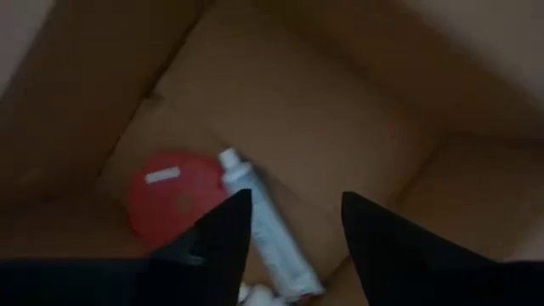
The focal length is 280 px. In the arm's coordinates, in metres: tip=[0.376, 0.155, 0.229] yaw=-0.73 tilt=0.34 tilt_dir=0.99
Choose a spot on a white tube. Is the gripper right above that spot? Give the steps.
White tube: pixel (295, 280)
Spot straight below the gripper: (293, 170)
Error right in the picture ≈ 0.004 m
Error up in the picture ≈ -0.126 m
Picture right, in the arm's axes = (cos(yaw), sin(yaw)) = (cos(-0.73), sin(-0.73)) = (0.745, -0.667)
Picture up, in the arm's axes = (-sin(yaw), cos(yaw)) = (0.667, 0.745)
Move = error right × picture right + error up × picture up = 0.004 × (0.745, -0.667) + (-0.126) × (0.667, 0.745) = (-0.081, -0.097) m
Target = tip + move = (0.376, 0.155) + (-0.081, -0.097) = (0.295, 0.058) m
Length of the move = √((-0.081)² + (-0.097)²) = 0.126 m
Lined up (within 0.02 m)? 0.126 ≥ 0.02, so no
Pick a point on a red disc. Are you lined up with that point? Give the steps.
Red disc: pixel (171, 201)
Spot straight below the gripper: (293, 170)
Error right in the picture ≈ -0.133 m
Error up in the picture ≈ -0.033 m
Picture right, in the arm's axes = (cos(yaw), sin(yaw)) = (cos(-0.73), sin(-0.73)) = (0.745, -0.667)
Picture up, in the arm's axes = (-sin(yaw), cos(yaw)) = (0.667, 0.745)
Move = error right × picture right + error up × picture up = -0.133 × (0.745, -0.667) + (-0.033) × (0.667, 0.745) = (-0.121, 0.064) m
Target = tip + move = (0.376, 0.155) + (-0.121, 0.064) = (0.255, 0.219) m
Length of the move = √((-0.121)² + 0.064²) = 0.137 m
Lined up (within 0.02 m)? 0.137 ≥ 0.02, so no
